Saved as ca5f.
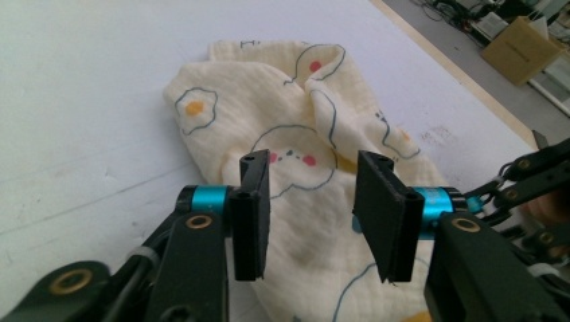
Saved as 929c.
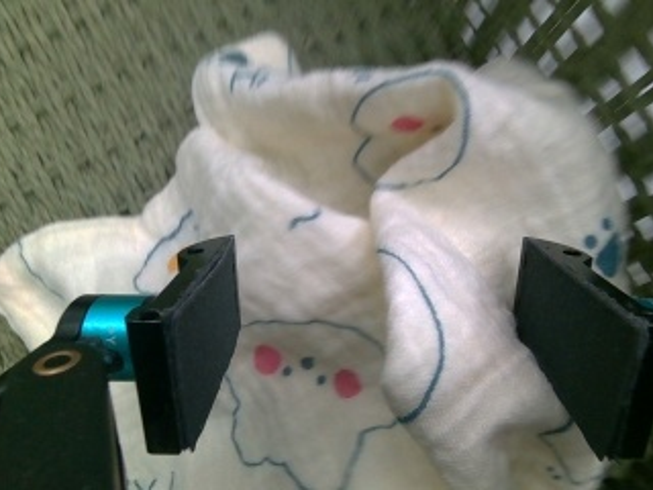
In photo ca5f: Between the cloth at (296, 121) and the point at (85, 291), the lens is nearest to the point at (85, 291).
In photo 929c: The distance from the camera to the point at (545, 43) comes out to 4.3 inches.
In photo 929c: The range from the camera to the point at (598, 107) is 4.1 inches.
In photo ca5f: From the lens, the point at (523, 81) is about 95.0 inches away.
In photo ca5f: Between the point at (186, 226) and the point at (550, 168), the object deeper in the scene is the point at (550, 168).
